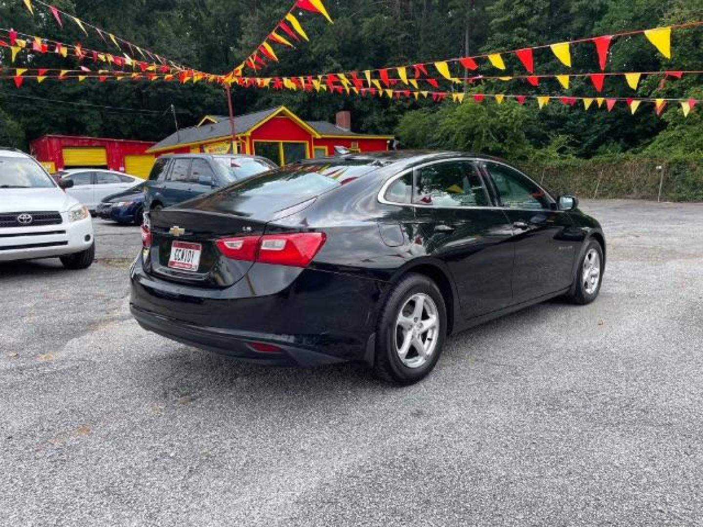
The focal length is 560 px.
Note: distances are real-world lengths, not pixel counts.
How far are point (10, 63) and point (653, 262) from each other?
43.3 metres

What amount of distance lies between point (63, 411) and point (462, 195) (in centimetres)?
300

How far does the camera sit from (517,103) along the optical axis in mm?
28938

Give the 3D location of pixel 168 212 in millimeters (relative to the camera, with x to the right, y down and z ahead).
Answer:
(-1175, -330, 3605)

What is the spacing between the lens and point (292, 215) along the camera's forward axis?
321 centimetres

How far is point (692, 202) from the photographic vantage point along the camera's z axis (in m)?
19.5

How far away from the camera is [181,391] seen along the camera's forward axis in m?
3.60

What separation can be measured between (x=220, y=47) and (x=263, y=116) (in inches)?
1041

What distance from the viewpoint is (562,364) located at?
3953 millimetres

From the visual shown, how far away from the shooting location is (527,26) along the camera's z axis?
3641cm

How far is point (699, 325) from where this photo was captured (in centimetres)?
483

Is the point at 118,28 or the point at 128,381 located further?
the point at 118,28

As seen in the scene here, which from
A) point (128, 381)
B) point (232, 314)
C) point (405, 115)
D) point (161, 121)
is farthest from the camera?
point (161, 121)

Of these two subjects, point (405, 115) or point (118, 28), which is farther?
point (118, 28)

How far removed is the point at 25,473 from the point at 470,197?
3.26 metres

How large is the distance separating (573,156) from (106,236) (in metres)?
22.3

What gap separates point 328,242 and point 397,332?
78 centimetres

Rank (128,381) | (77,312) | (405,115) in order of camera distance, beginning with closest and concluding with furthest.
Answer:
(128,381) < (77,312) < (405,115)

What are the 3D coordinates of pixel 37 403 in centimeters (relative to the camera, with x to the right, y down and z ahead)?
(-191, 86, 343)

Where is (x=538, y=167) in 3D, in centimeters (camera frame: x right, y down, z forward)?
(851, -439, 2562)

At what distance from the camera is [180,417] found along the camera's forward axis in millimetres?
3219

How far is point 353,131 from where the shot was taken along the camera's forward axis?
142 feet

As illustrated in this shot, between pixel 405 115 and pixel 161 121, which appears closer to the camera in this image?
pixel 405 115
